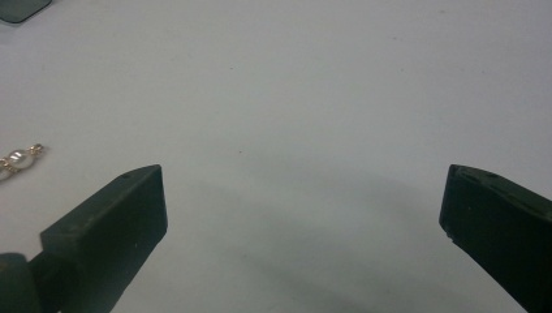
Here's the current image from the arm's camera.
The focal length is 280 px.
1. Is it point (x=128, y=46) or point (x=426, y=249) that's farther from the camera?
point (x=128, y=46)
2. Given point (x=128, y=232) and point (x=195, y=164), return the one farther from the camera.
point (x=195, y=164)
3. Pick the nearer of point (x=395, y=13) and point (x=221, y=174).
point (x=221, y=174)
